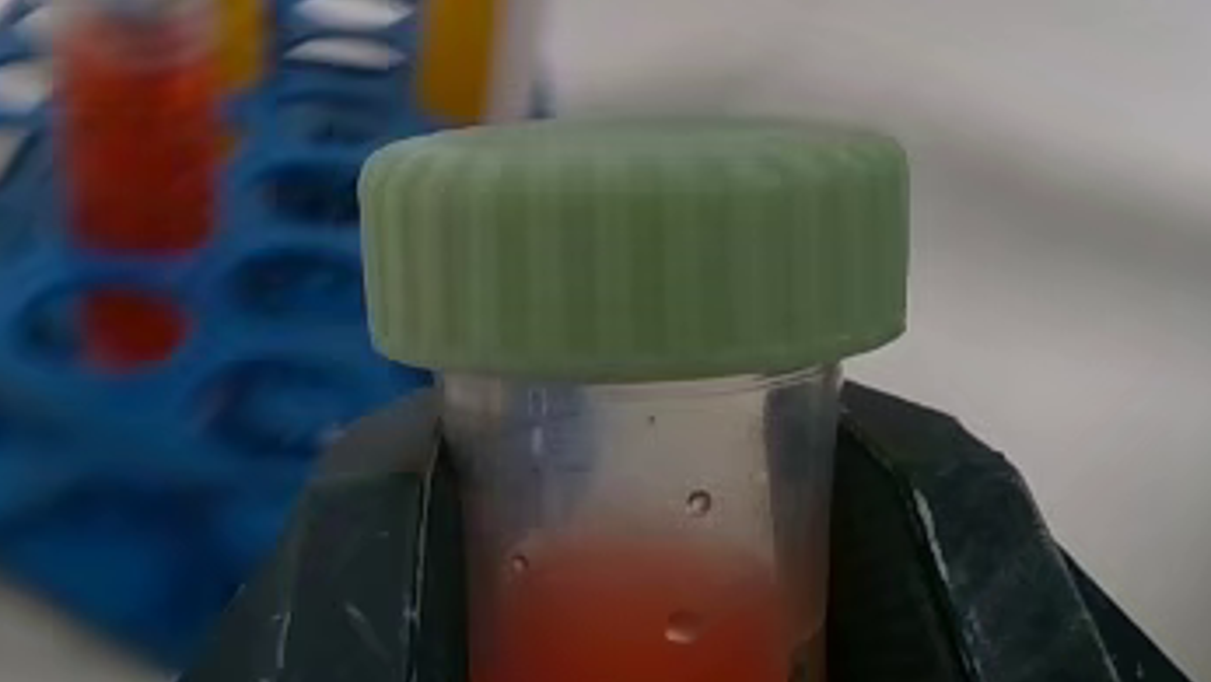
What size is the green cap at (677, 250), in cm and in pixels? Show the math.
Physical span ≈ 3.0 cm
Edge pixels: (365, 250), (904, 250)
Span in the image = 904 − 365 = 539 px
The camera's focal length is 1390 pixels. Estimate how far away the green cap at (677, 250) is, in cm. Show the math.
Depth = focal length × physical span / span in the image = 1390 × 3.0 / 539 = 7.7 cm
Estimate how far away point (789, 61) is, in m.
0.489
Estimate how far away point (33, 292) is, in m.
0.232
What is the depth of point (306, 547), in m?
0.076
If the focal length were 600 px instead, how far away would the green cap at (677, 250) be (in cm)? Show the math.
Depth = focal length × physical span / span in the image = 600 × 3.0 / 539 = 3.3 cm
